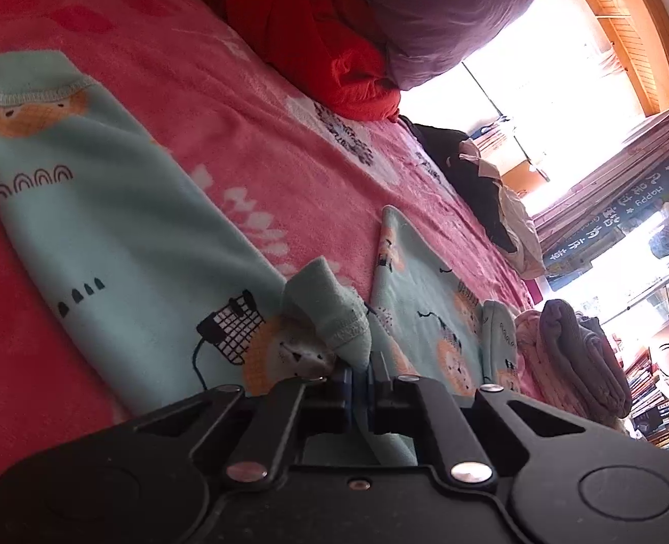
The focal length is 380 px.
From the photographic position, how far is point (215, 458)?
73mm

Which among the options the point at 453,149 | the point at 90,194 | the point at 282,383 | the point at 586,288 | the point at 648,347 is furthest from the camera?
the point at 586,288

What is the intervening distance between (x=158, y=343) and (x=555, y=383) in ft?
2.031

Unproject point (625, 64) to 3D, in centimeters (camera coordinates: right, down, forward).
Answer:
(267.3, -195.6, 235.8)

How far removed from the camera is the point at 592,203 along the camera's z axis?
1.972 meters

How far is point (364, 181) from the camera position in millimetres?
396

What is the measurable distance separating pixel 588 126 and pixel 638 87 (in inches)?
28.93

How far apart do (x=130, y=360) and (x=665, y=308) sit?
7.558 feet

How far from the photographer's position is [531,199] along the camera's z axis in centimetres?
225.4

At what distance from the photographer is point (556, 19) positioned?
2.415m

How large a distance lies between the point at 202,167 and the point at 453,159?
0.974 m

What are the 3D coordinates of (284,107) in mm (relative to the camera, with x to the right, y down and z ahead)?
(-53, -169, 363)

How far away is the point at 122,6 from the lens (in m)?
0.216

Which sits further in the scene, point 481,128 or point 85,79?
point 481,128

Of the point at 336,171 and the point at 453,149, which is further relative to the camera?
the point at 453,149

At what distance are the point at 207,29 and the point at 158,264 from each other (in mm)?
301

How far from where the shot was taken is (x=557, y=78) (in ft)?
8.836

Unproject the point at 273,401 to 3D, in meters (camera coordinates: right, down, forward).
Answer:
(-0.015, 0.031, 0.088)

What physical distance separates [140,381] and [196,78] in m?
0.231

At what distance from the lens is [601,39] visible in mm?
2349

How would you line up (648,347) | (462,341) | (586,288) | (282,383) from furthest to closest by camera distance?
1. (586,288)
2. (648,347)
3. (462,341)
4. (282,383)

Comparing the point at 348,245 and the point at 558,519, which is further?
the point at 348,245

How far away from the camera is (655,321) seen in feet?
4.923
